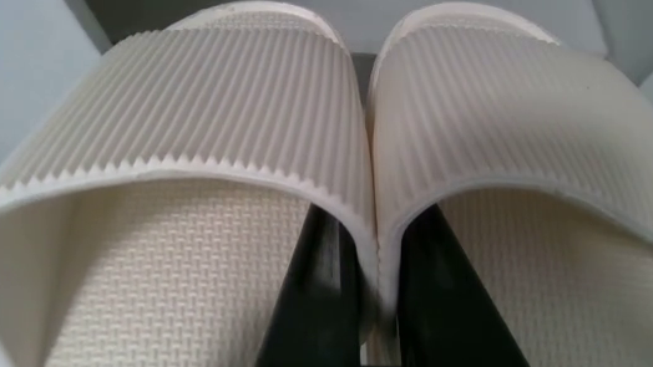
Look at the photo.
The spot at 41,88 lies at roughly 20.2 centimetres from the camera.
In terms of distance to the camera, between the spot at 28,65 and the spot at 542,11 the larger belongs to the spot at 542,11.
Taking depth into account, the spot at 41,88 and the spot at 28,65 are 1.6 centimetres apart.
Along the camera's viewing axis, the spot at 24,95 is 20.8 centimetres out.
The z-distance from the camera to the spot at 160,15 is 25.9 centimetres.
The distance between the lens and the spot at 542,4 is 23.4 centimetres.
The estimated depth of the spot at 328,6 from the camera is 24.7 centimetres.
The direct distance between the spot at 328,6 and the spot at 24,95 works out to 16.9 centimetres.
